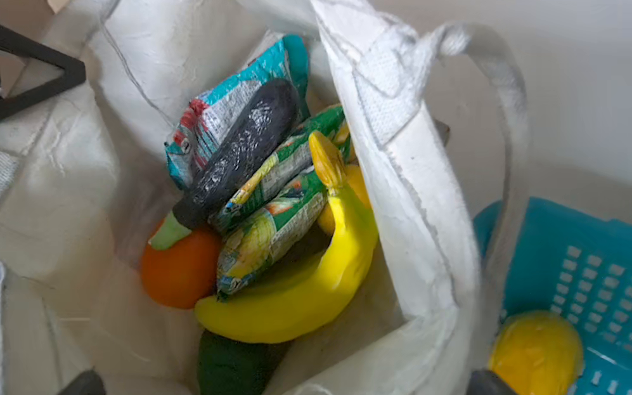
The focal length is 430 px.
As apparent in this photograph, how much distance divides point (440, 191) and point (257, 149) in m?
0.192

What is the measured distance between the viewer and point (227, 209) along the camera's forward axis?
0.337 meters

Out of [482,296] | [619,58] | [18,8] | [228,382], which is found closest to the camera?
[482,296]

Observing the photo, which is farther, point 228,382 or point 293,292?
point 228,382

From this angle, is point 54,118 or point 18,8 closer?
point 54,118

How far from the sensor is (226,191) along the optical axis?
1.097 feet

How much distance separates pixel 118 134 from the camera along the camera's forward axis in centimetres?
34.1

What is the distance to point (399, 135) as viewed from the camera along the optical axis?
0.560 feet

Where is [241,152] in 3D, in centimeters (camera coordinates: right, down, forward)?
(-5.9, -3.4, 32.9)

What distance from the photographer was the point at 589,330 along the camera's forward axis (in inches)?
11.98

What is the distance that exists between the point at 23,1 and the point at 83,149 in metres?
0.383

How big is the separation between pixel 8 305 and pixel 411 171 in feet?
0.586

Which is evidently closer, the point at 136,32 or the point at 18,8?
the point at 136,32

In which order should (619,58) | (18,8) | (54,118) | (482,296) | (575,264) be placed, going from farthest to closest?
(18,8)
(619,58)
(54,118)
(575,264)
(482,296)

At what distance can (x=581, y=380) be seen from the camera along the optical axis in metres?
0.309

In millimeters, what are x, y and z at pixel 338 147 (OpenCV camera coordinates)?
(16, -37, 326)

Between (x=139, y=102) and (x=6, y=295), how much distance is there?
191 mm

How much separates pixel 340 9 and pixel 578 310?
9.55 inches

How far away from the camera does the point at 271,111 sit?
326mm

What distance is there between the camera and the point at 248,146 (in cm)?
32.8

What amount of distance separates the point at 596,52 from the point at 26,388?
491 mm

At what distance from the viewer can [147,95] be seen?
13.17 inches

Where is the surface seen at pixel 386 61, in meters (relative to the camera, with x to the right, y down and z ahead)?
(0.028, -0.053, 0.171)
